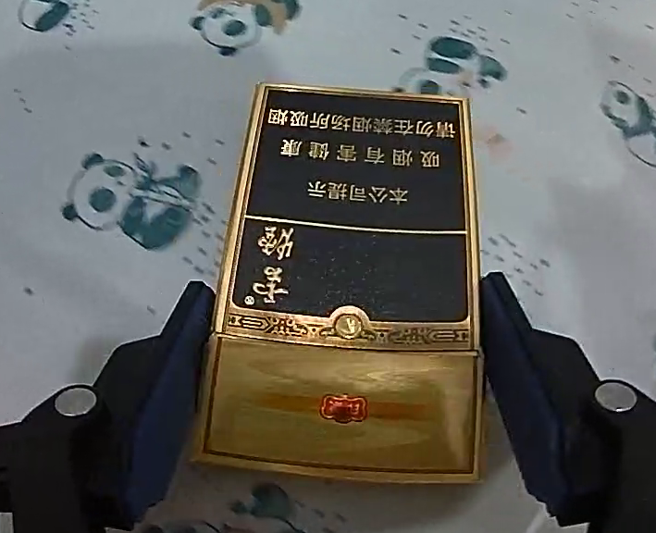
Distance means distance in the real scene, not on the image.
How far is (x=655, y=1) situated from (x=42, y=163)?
0.741ft

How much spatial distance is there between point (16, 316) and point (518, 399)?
112 millimetres

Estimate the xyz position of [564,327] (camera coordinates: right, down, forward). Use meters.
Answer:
(0.058, 0.017, 0.133)

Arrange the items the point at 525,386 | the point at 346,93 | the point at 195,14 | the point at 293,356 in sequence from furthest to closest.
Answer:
the point at 195,14 > the point at 346,93 > the point at 293,356 > the point at 525,386

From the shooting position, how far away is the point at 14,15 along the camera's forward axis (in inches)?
6.30

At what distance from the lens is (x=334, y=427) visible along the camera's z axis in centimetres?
10.6

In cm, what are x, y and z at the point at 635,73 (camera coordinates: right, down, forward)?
(10.5, -6.1, 16.5)

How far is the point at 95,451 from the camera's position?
0.075 m

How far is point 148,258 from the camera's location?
0.437ft

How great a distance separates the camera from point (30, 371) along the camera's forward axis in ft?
0.394

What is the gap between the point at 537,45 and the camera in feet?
0.544

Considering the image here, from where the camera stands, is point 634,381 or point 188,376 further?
point 634,381

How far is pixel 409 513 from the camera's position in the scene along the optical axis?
0.115 metres

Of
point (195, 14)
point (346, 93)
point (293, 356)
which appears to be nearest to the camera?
point (293, 356)

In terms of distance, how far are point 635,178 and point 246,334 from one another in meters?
0.119

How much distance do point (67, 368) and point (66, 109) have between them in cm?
7.4

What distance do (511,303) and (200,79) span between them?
0.345 feet

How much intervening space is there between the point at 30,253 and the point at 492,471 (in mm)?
121

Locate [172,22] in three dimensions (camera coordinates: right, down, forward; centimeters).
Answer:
(-5.0, -7.4, 16.1)

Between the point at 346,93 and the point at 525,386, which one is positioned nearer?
the point at 525,386

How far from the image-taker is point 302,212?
123mm

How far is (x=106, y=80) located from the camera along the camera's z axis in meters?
0.152

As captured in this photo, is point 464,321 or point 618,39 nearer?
point 464,321
